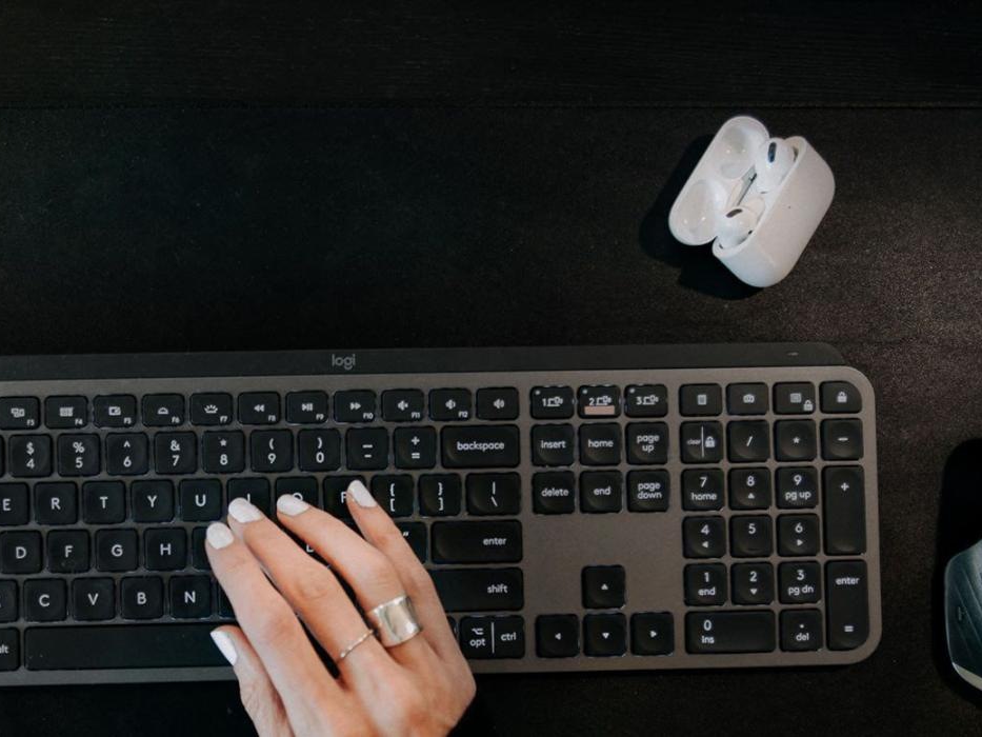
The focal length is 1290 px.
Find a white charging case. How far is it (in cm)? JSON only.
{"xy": [776, 205], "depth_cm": 50.2}
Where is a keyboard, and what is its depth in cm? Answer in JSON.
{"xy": [435, 442], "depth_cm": 51.5}
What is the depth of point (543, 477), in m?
0.516
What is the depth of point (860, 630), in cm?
51.6
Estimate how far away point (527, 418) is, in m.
0.516
